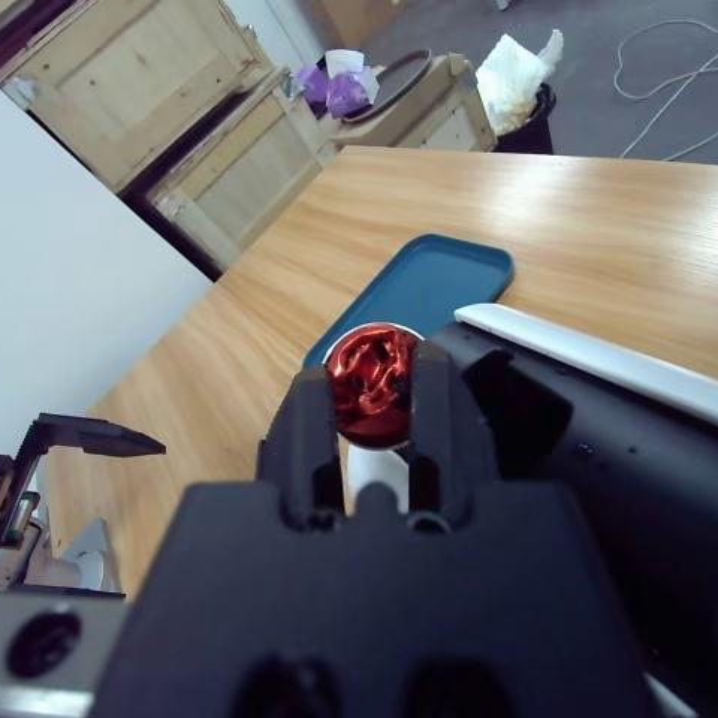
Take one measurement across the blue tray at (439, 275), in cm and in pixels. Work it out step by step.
Actual size ~ 24.0 cm
Edges: (312, 347), (492, 248)
Size in the image = sqrt((492 - 312)**2 + (347 - 248)**2) = 205 px
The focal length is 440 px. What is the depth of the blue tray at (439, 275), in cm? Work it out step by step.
Depth = focal length * actual size / size in the image = 440 * 24.0 / 205 = 51.5 cm
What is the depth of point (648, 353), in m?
0.340
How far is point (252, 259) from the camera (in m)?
0.818
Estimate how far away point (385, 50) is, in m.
3.790
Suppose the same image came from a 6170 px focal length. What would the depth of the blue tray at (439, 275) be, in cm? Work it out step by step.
Depth = focal length * actual size / size in the image = 6170 * 24.0 / 205 = 722.3 cm
